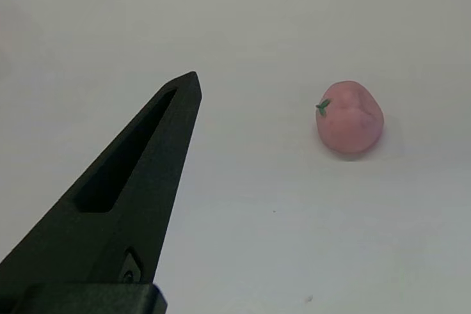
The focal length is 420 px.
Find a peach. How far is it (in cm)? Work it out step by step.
Position in the image: (351, 117)
Endpoints: (321, 101), (379, 139)
Apparent size = √((379 - 321)² + (139 - 101)²) = 69 px
Real size ≈ 7.6 cm
Depth = focal length × real size / apparent size = 420 × 7.6 / 69 = 46.3 cm
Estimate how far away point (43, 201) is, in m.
0.428
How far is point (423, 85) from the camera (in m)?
0.551
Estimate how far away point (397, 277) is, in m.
0.362
